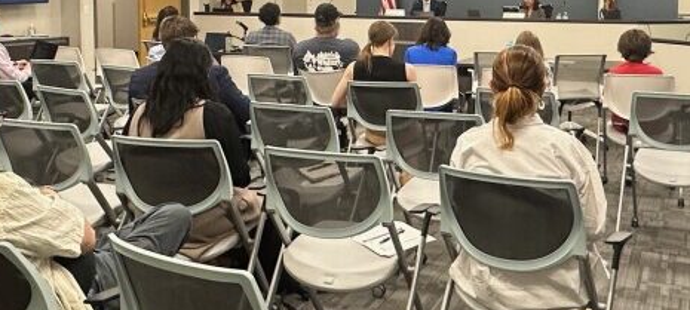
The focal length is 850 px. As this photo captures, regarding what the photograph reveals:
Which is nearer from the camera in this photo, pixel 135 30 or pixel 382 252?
pixel 382 252

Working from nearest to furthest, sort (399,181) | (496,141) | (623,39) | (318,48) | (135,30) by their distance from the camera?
(496,141), (399,181), (623,39), (318,48), (135,30)

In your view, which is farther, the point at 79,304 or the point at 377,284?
the point at 377,284

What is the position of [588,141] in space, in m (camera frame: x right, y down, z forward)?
(2.07, -0.11, 7.08)

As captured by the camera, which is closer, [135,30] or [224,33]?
[224,33]

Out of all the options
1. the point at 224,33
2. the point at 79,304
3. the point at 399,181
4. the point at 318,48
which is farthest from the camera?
the point at 224,33

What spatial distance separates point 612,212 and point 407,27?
581cm

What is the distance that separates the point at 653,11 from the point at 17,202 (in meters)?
12.9

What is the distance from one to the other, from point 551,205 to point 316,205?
878mm

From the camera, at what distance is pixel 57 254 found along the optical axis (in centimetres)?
210

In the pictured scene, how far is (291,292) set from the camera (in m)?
3.77

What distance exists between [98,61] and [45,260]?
6146 mm

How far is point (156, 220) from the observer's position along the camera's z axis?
8.43 ft

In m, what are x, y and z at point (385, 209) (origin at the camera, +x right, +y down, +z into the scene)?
(0.14, 0.18, 2.85)

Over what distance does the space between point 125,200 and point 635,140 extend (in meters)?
2.86

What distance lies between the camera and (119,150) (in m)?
3.17

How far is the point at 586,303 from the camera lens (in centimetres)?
258

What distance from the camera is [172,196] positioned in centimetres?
316

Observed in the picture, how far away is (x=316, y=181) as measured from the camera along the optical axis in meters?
2.90

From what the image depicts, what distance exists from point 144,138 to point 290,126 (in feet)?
3.30

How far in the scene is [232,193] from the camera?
3.16m

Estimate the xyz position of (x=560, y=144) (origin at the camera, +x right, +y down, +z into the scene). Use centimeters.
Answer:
(70, -3, 273)

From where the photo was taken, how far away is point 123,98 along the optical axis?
620 cm
